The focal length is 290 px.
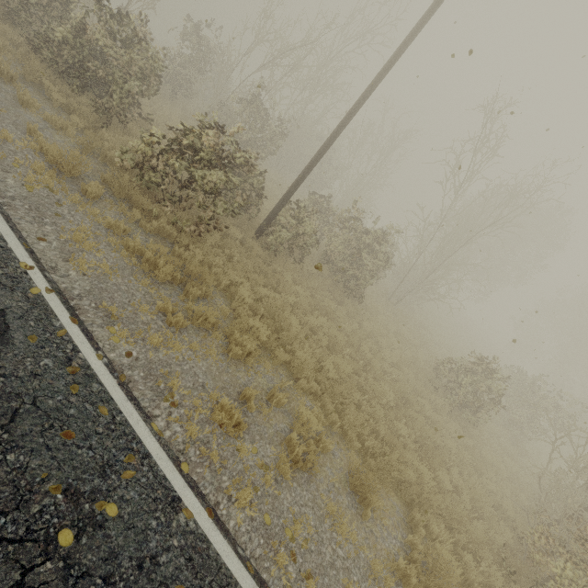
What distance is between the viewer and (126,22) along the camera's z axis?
987cm

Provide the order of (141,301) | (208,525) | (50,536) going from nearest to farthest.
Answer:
(50,536)
(208,525)
(141,301)

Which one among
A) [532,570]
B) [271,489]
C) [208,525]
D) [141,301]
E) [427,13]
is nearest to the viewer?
[208,525]

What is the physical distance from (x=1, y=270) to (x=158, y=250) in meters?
3.23

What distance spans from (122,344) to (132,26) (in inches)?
410

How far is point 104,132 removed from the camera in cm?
938

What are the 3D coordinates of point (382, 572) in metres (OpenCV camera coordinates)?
(1.50, 4.72, 4.97)

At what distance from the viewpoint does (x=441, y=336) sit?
20672 millimetres

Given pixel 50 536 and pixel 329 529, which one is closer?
pixel 50 536

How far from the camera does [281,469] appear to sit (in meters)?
5.05

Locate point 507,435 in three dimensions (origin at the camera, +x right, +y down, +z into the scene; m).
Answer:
(10.43, 6.93, 14.36)

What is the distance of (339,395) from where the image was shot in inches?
296

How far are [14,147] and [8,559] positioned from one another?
7702 millimetres

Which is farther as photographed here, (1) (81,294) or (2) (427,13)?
(2) (427,13)

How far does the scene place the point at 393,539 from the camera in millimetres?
5672

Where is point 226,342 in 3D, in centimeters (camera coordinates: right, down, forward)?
(-149, 107, 651)

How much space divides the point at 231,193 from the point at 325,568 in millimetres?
10208

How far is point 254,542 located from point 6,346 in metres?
4.07

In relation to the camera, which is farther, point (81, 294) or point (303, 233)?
point (303, 233)

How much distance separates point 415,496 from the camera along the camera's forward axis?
6719mm

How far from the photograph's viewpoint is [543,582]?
7.42 meters

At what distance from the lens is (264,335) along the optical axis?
677 centimetres

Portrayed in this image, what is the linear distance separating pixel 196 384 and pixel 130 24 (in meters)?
12.3
